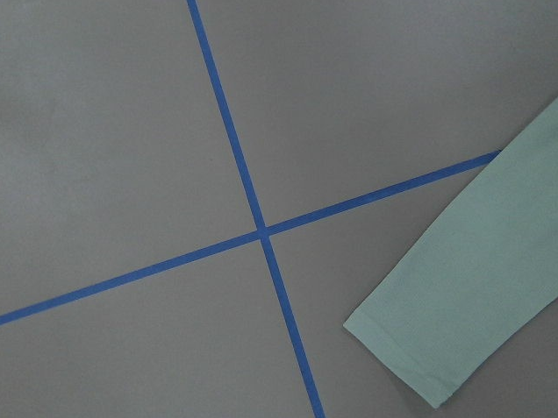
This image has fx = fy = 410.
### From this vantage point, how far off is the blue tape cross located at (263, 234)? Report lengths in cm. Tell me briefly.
The camera is 44.0 centimeters from the blue tape cross located at (263, 234).

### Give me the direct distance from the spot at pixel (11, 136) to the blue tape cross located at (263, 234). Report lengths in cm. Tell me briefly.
It's about 32.5 centimeters.

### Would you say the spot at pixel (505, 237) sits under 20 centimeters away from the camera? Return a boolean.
False

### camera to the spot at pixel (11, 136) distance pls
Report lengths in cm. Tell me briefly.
Depth: 48.4 centimeters.

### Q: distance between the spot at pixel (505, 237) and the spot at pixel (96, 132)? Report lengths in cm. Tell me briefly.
46.3 centimeters

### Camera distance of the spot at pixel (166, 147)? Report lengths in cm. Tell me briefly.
It's about 46.4 centimeters away.

